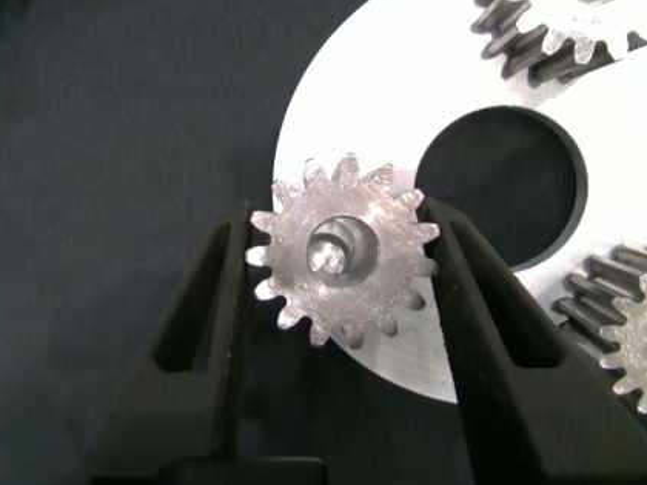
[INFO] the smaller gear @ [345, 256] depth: 11 centimetres.
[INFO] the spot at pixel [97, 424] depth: 18 centimetres.
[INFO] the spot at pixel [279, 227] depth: 10 centimetres.
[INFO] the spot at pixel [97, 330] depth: 18 centimetres.
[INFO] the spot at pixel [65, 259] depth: 17 centimetres.
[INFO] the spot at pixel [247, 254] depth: 10 centimetres.
